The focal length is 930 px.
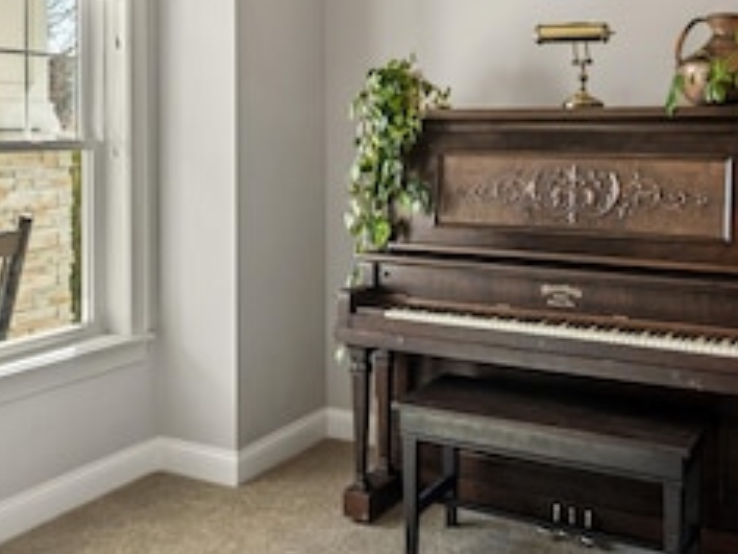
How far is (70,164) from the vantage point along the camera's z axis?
350 centimetres

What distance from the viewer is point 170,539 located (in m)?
3.23

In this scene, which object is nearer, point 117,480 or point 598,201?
point 598,201

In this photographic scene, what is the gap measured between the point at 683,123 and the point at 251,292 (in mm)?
1754

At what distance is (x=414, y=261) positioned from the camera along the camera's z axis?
316 centimetres

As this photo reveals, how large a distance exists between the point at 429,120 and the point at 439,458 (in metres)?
1.18

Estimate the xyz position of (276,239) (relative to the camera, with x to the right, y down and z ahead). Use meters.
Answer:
(-0.36, -0.17, 3.76)

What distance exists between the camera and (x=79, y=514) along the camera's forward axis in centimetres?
345

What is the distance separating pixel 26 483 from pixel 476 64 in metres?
2.19

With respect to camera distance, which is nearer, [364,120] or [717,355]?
[717,355]

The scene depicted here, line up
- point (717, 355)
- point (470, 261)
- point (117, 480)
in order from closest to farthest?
point (717, 355)
point (470, 261)
point (117, 480)

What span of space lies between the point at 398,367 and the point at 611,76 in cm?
130

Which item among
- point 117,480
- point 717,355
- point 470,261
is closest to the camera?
point 717,355

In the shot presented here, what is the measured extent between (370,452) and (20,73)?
1.82 m

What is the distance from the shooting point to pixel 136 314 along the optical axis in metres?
3.69

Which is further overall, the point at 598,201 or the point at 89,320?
the point at 89,320

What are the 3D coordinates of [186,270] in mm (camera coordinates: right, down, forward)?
(-697, -44, 3682)

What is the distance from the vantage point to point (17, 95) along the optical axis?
128 inches

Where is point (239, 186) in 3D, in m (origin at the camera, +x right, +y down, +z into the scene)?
(-0.48, -0.36, 3.52)

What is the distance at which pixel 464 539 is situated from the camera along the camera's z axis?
3159 millimetres

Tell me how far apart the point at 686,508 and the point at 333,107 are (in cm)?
218

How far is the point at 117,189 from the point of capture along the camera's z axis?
11.9 feet

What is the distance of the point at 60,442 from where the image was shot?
136 inches
